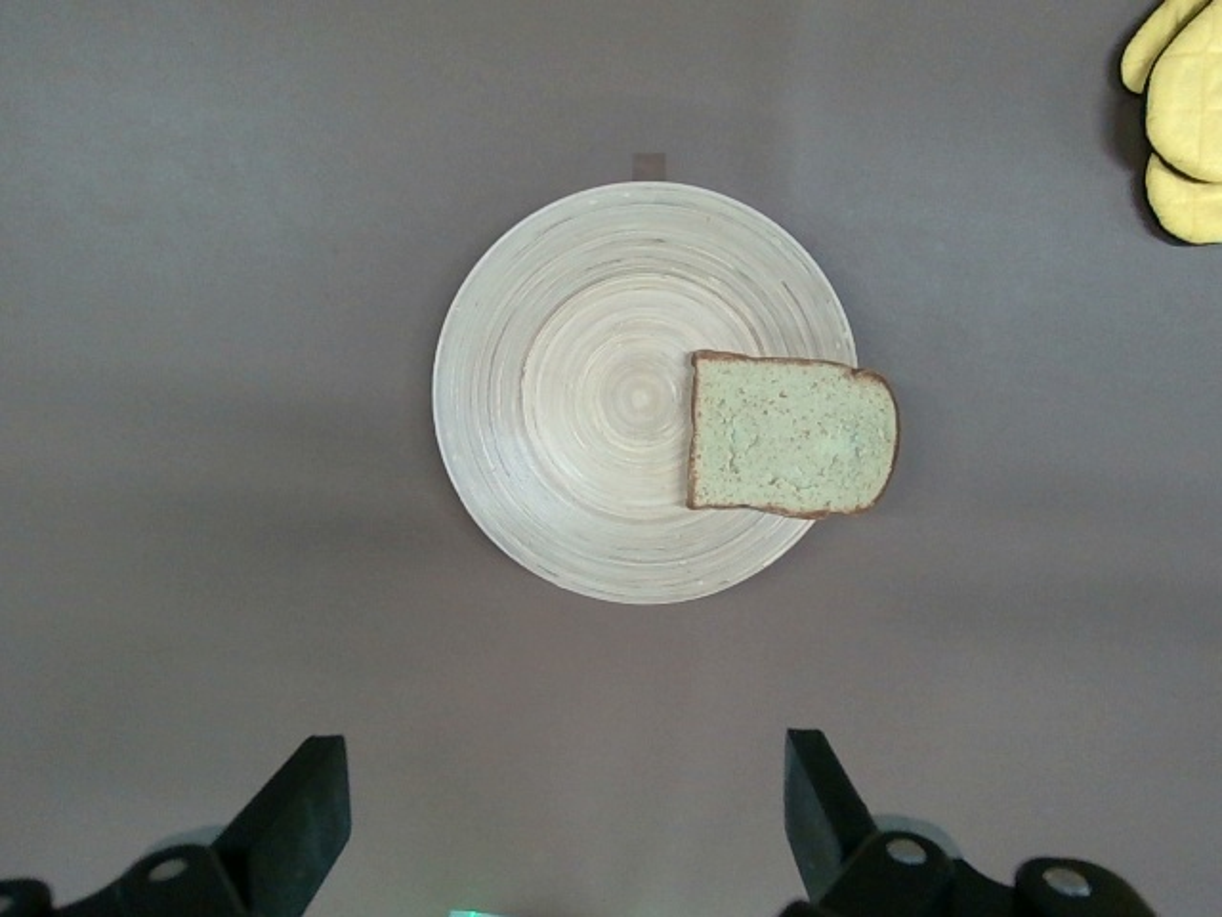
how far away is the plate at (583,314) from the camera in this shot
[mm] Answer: approximately 542 mm
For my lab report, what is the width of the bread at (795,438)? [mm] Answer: approximately 139 mm
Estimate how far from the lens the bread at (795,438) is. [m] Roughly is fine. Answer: approximately 0.52 m
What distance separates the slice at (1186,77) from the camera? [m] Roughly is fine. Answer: approximately 0.48 m
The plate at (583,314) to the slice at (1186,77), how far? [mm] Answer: approximately 429 mm
